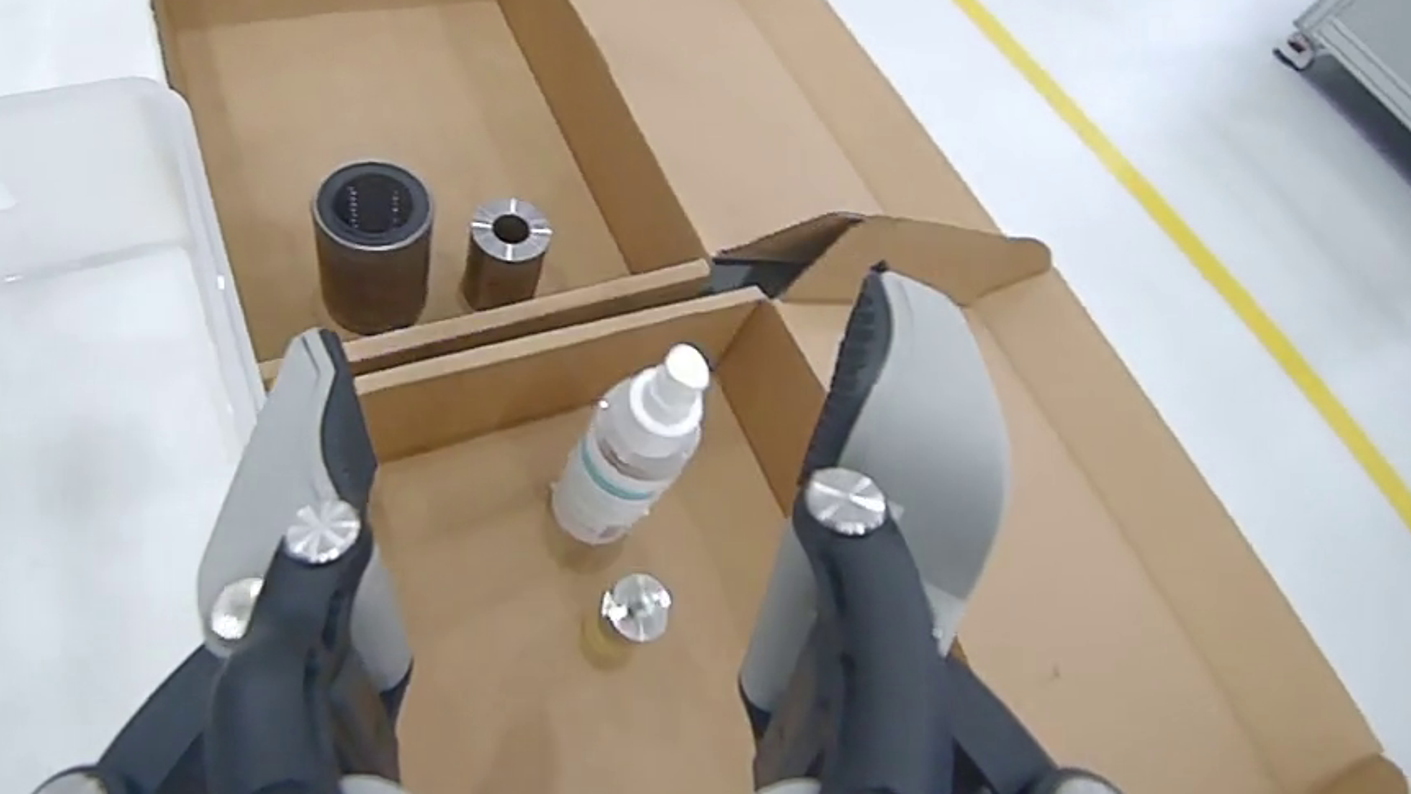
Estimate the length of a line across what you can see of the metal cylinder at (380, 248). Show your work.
Physical size ≈ 4.6 cm
Endpoints: (316, 248), (429, 248)
Size in the image = 429 - 316 = 113 px
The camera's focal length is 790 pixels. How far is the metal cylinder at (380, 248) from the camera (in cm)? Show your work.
Distance from the camera = focal length * physical size / size in the image = 790 * 4.6 / 113 = 32.2 cm
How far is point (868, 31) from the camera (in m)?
1.73
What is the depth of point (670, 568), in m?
0.36
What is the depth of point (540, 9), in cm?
47.5
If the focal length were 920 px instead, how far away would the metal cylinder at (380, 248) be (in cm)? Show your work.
Distance from the camera = focal length * physical size / size in the image = 920 * 4.6 / 113 = 37.5 cm
